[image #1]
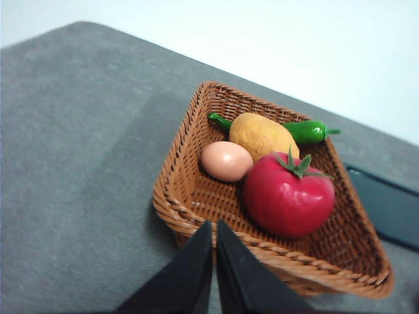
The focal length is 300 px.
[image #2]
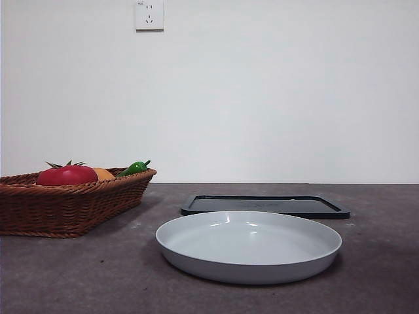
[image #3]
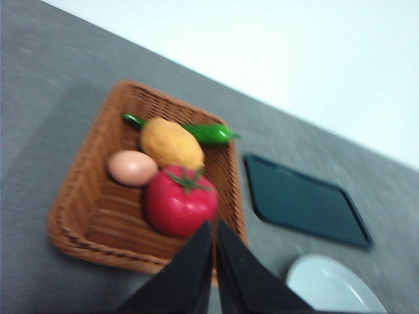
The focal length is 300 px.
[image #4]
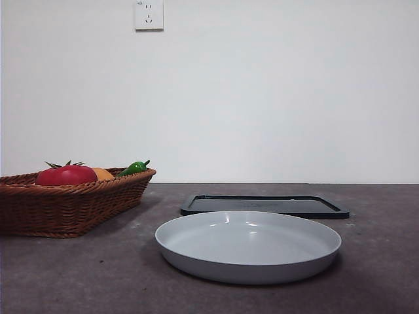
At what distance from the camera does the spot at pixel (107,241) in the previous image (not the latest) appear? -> 313 mm
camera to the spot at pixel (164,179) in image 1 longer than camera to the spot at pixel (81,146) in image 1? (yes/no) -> no
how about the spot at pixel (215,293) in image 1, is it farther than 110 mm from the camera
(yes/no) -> yes
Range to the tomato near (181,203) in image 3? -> 309 mm
